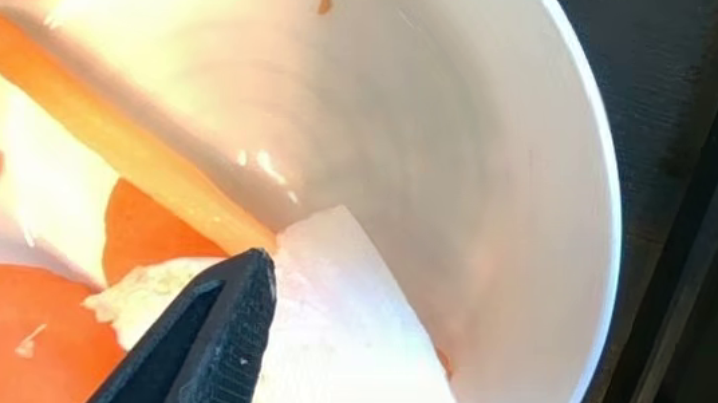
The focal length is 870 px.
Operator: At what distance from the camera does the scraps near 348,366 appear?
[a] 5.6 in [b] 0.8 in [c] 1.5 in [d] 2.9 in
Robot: [a]
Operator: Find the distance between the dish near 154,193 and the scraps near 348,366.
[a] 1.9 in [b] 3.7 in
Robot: [a]
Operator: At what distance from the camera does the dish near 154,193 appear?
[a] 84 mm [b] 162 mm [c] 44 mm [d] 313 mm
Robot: [b]
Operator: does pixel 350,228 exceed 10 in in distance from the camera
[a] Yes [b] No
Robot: [b]
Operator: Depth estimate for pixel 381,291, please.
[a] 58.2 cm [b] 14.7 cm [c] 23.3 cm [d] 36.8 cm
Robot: [b]
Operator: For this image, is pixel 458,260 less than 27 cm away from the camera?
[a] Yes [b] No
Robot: [a]
